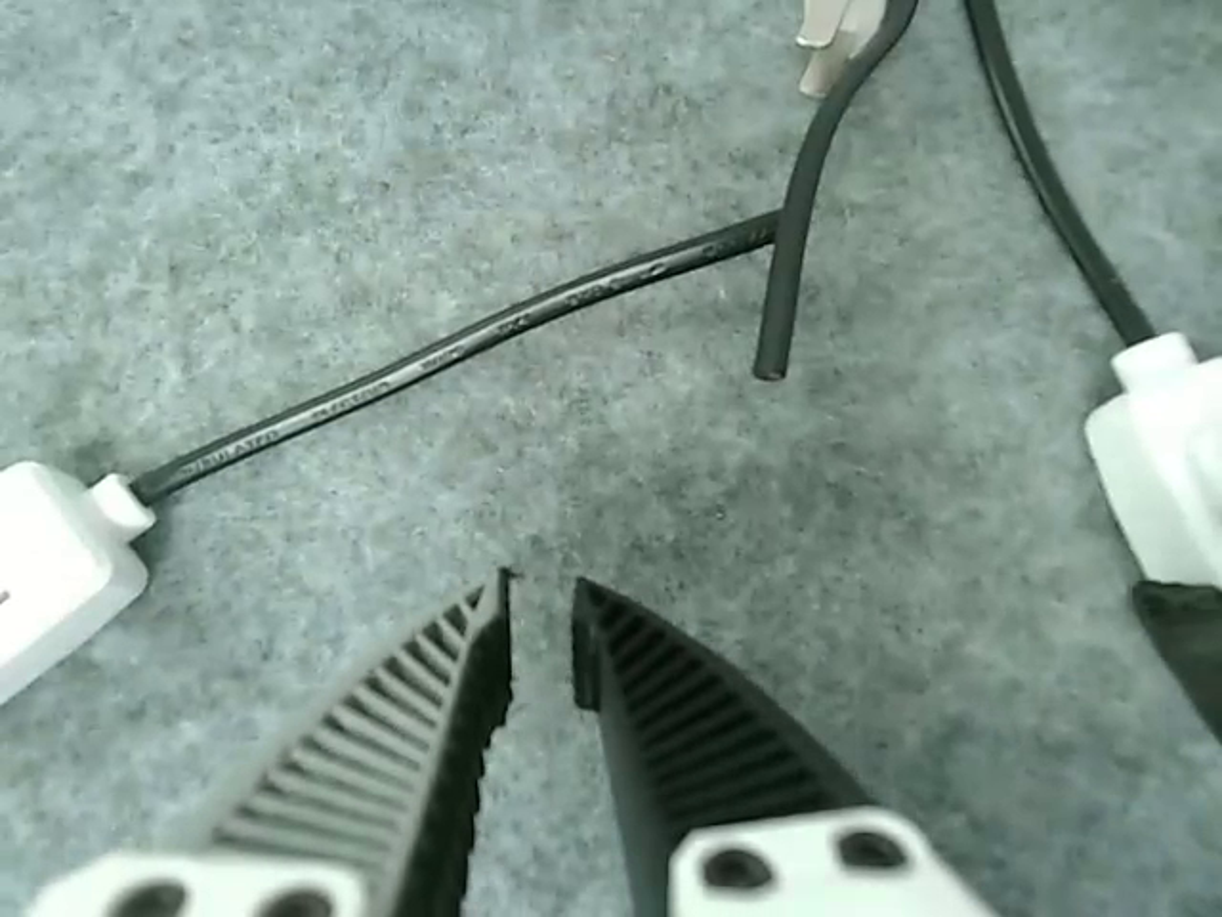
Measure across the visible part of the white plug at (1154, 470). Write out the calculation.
Actual span ≈ 4.0 cm
Edge pixels: (1154, 339), (1154, 579)
Span in the image = 579 − 339 = 240 px
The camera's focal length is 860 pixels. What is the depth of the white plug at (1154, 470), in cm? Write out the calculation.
Distance = focal length × actual span / span in the image = 860 × 4.0 / 240 = 14.3 cm
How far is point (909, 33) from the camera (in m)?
0.173
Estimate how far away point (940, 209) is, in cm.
16.6
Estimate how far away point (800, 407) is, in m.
0.161
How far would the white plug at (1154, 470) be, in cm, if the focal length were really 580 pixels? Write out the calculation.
Distance = focal length × actual span / span in the image = 580 × 4.0 / 240 = 9.7 cm
